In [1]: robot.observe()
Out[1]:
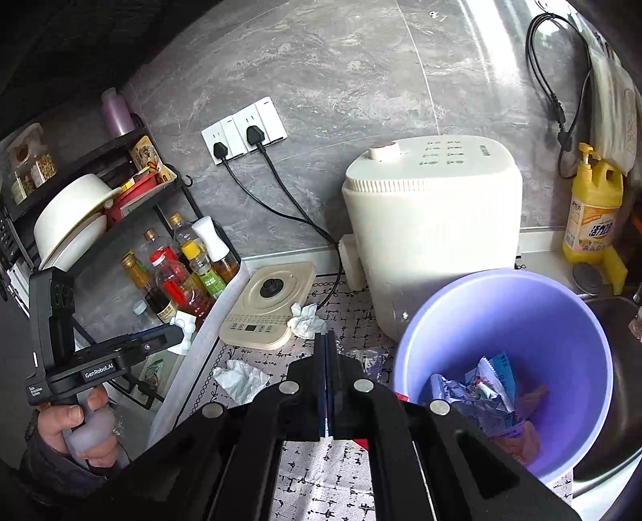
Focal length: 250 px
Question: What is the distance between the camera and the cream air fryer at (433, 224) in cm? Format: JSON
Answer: {"result_cm": 19.6}

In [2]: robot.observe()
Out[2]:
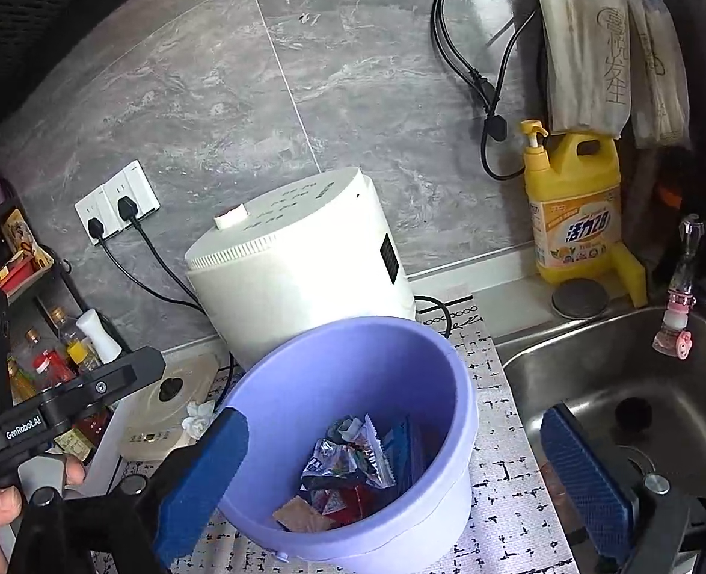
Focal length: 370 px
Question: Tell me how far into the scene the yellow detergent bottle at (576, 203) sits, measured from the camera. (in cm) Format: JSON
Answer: {"result_cm": 41.1}

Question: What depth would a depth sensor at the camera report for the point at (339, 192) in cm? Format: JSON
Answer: {"result_cm": 32.4}

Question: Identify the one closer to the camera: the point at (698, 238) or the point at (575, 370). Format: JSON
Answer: {"result": "point at (698, 238)"}

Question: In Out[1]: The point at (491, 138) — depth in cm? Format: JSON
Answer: {"result_cm": 29.1}

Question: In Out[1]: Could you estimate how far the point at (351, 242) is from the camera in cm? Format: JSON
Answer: {"result_cm": 38.1}

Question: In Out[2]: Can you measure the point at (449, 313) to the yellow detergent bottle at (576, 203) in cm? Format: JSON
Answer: {"result_cm": 23.5}

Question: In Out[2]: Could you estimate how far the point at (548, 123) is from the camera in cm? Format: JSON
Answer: {"result_cm": 42.7}

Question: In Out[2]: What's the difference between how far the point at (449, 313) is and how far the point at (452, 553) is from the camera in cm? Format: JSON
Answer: {"result_cm": 25.6}

